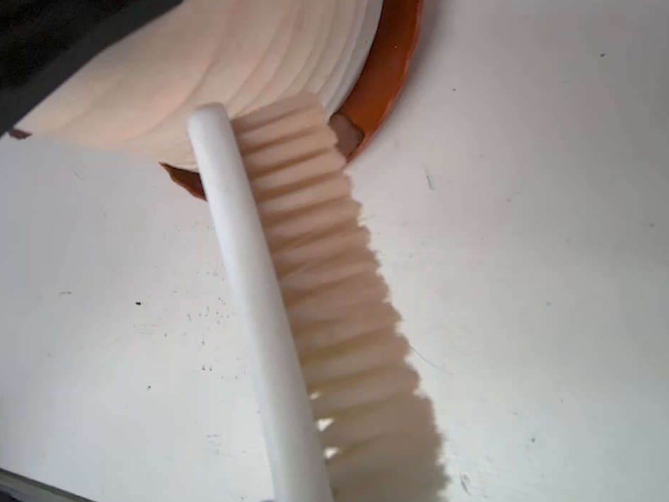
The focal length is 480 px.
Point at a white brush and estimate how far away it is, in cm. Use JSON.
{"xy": [360, 473], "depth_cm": 8.6}
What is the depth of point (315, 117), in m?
0.106
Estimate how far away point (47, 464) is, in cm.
42.7
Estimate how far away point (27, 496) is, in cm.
43.7
